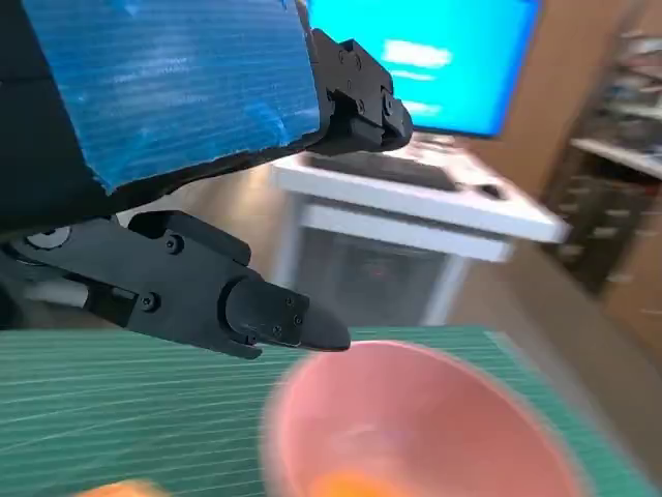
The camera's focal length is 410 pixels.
foreground pick, the surface at (103, 123) vs the surface at (589, 229):
The surface at (103, 123)
farther from viewpoint the surface at (281, 170) vs the surface at (184, 337):
The surface at (281, 170)
estimated 3D distance, the surface at (281, 170) to the surface at (627, 300):
2.12 m
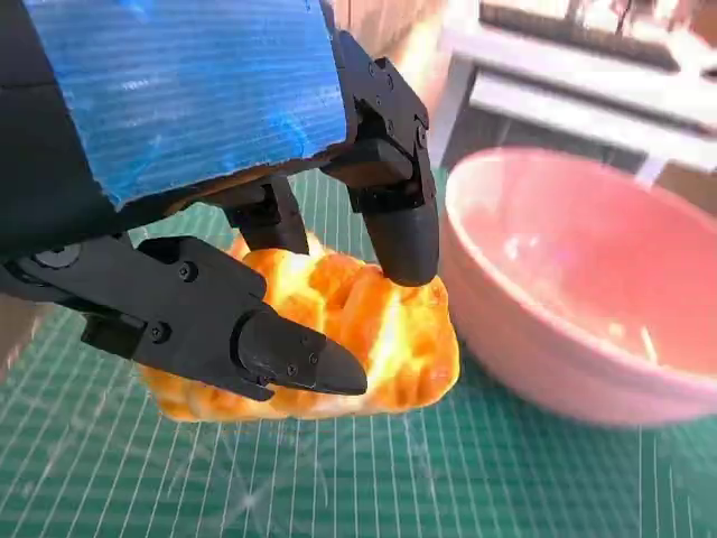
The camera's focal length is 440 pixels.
foreground pick, the surface at (372, 479) vs the surface at (533, 110):
The surface at (372, 479)
farther from viewpoint the surface at (245, 58) vs the surface at (392, 417):
The surface at (392, 417)
estimated 3D distance, the surface at (247, 441) to the surface at (372, 479):
0.06 m
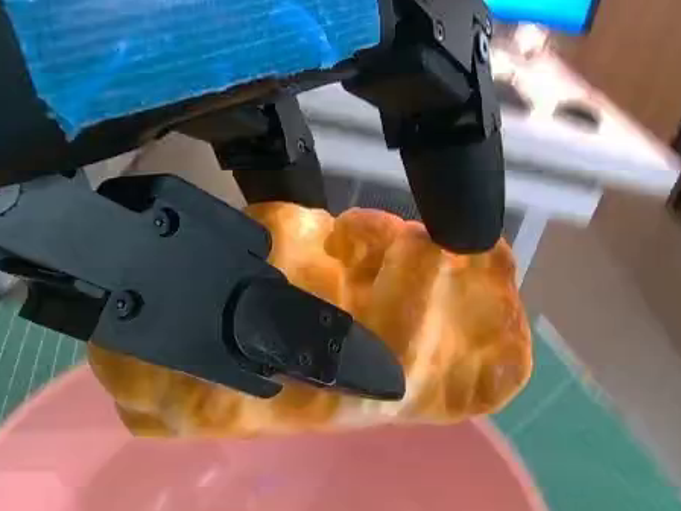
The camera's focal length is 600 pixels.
foreground pick, the surface at (677, 406) vs the surface at (247, 320):
The surface at (247, 320)
farther from viewpoint the surface at (508, 460) vs the surface at (557, 2):
The surface at (557, 2)
estimated 3D distance, the surface at (633, 212) to the surface at (149, 300):
3.11 m
